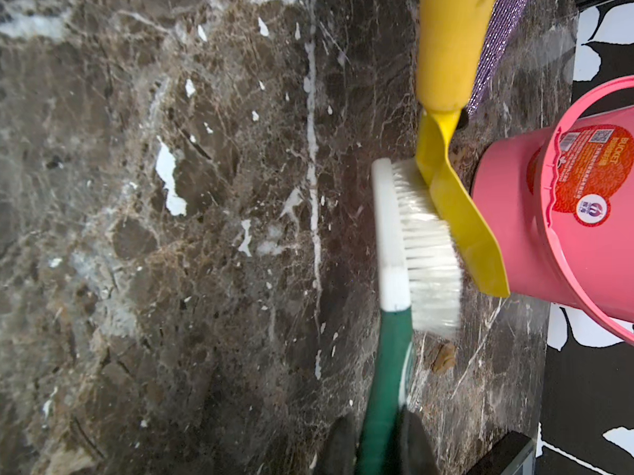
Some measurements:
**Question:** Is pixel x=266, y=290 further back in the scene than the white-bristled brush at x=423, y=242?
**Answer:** Yes

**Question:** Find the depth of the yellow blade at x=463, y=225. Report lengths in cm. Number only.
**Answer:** 12.4

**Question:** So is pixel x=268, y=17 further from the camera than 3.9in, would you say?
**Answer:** Yes

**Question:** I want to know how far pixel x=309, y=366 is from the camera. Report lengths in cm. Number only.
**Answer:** 22.9

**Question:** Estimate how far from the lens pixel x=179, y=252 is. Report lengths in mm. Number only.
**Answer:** 178

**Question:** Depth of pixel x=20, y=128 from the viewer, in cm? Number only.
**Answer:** 14.4

